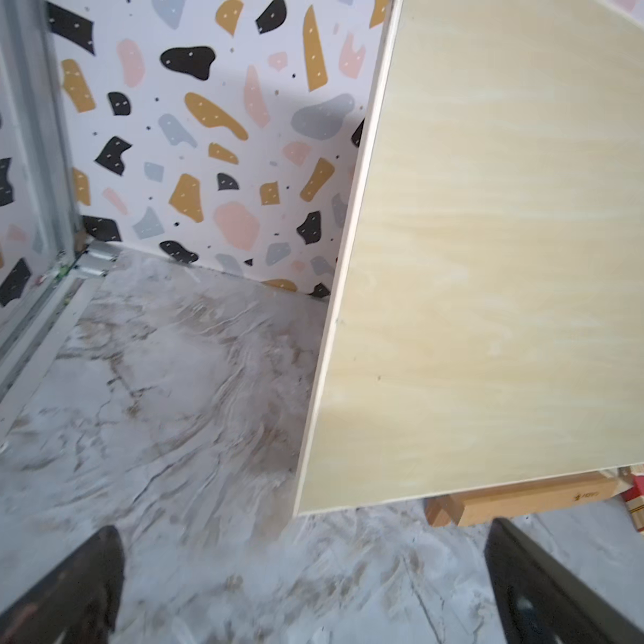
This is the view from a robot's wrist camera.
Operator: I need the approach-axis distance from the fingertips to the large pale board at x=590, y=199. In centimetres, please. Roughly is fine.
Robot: 17
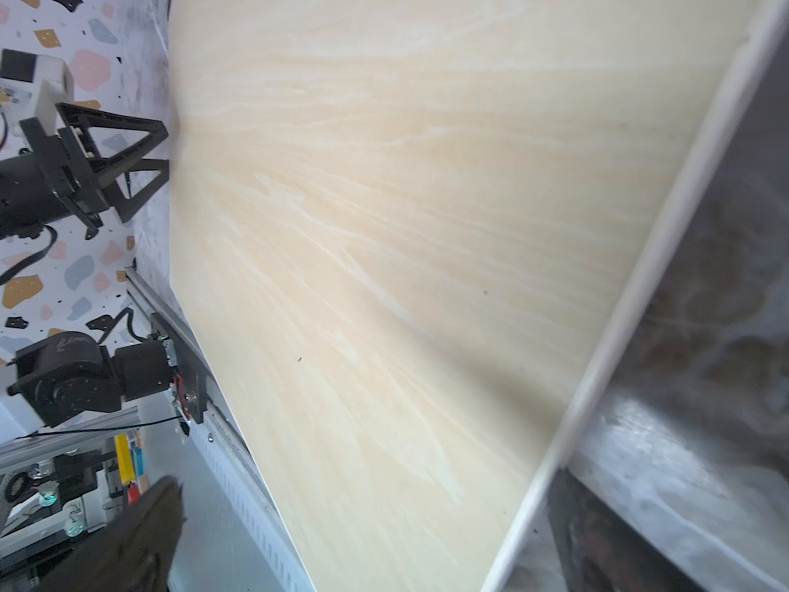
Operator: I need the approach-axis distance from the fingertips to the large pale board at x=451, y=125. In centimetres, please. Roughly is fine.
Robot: 7
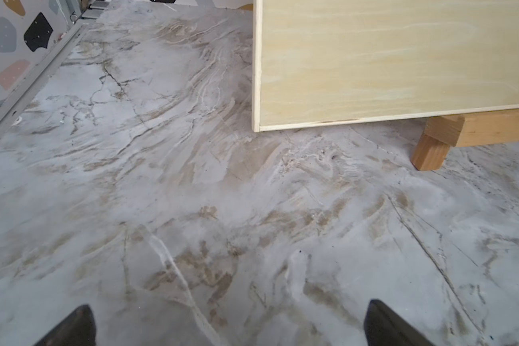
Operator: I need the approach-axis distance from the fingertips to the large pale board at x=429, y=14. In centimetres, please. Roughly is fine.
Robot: 11
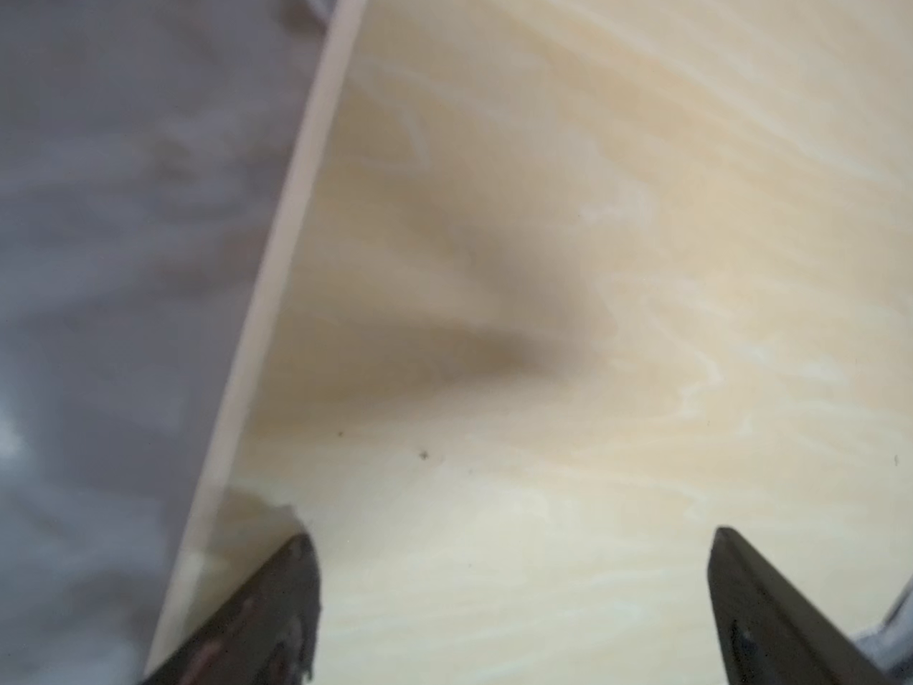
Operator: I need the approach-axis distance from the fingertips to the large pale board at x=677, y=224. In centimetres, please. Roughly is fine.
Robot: 6
